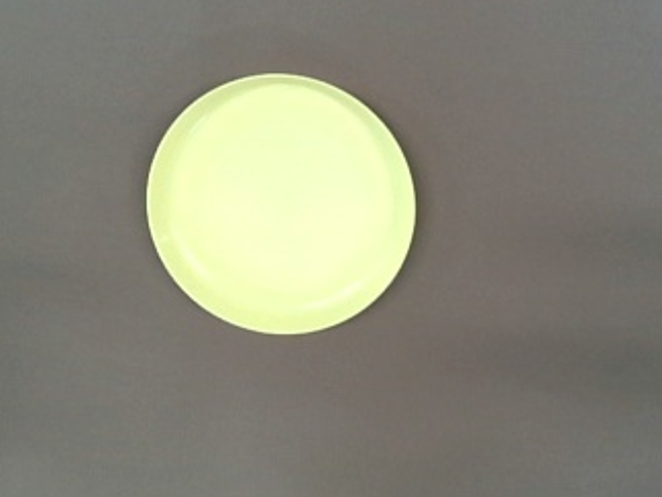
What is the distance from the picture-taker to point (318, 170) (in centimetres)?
54.9

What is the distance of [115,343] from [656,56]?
0.44 m

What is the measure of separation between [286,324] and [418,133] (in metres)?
0.17

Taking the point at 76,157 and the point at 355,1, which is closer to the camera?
the point at 355,1

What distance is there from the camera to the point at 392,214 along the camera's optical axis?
0.55 meters

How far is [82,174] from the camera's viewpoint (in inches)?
22.25

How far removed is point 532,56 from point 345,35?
0.13m

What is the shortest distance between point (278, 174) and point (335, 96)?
0.221 ft

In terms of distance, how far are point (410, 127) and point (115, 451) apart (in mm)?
345

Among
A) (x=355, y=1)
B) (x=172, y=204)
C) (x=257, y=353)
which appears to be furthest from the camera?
(x=257, y=353)

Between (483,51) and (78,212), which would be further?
(78,212)

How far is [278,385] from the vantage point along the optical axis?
23.83 inches

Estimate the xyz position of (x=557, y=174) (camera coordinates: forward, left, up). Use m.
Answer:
(0.544, -0.157, 0.052)

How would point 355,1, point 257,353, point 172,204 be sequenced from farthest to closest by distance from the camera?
point 257,353
point 172,204
point 355,1

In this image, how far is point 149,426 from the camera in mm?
622

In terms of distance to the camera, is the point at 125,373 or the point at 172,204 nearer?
the point at 172,204

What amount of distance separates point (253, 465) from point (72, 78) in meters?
0.32

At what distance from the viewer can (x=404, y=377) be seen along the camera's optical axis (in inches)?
23.50

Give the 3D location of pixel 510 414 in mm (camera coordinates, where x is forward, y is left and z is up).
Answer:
(600, -137, -127)

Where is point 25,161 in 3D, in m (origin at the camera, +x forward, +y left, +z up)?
(0.565, 0.218, 0.062)

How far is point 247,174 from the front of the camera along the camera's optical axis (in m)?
0.55

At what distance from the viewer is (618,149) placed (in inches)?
21.10

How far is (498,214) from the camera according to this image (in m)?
0.56
